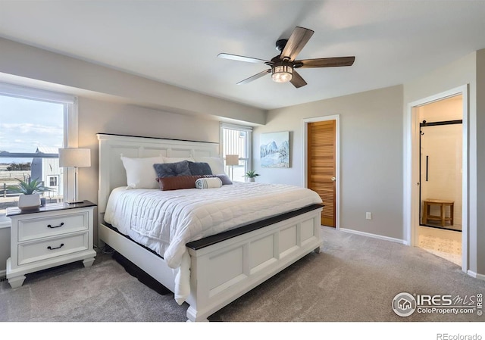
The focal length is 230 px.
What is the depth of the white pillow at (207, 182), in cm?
302.7
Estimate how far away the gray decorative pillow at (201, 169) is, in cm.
347.3
